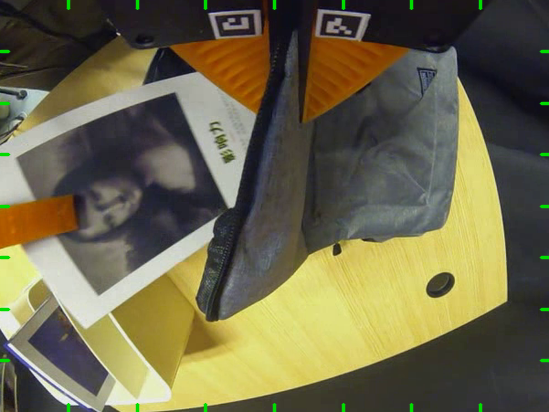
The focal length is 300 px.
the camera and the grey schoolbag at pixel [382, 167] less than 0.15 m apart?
no
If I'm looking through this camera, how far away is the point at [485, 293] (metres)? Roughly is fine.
0.41
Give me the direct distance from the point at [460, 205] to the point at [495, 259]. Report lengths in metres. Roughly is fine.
0.16
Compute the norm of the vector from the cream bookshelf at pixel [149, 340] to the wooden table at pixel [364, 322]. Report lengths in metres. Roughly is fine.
0.34
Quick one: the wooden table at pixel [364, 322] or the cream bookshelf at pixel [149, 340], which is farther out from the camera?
wooden table
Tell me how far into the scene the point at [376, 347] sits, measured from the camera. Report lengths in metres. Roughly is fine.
0.45
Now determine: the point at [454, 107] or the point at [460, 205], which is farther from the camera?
point at [460, 205]
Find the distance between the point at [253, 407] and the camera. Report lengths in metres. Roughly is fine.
0.47
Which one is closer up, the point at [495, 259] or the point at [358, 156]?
point at [358, 156]
